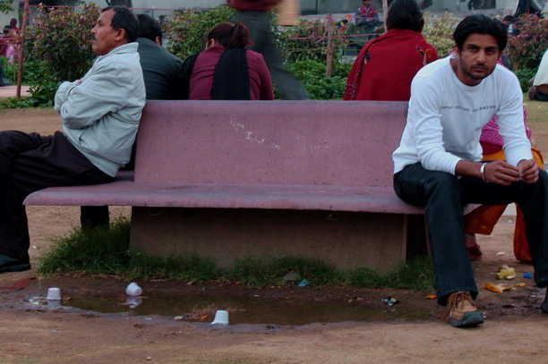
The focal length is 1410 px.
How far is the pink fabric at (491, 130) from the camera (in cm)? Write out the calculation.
Edge pixels: (479, 140), (527, 123)
Physical span ~ 28.7 cm
Span in the image = sqrt((527 - 479)**2 + (140 - 123)**2) = 51 px
Depth = focal length * physical span / span in the image = 1410 * 28.7 / 51 = 793.5 cm
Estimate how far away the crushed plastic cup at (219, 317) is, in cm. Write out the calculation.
Edge pixels: (211, 321), (229, 321)
Physical span ~ 8.0 cm
Span in the image = 229 - 211 = 18 px
Depth = focal length * physical span / span in the image = 1410 * 8.0 / 18 = 626.7 cm
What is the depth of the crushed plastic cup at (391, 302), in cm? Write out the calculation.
Edge pixels: (382, 298), (398, 304)
Physical span ~ 7.9 cm
Span in the image = sqrt((398 - 382)**2 + (304 - 298)**2) = 17 px
Depth = focal length * physical span / span in the image = 1410 * 7.9 / 17 = 655.2 cm
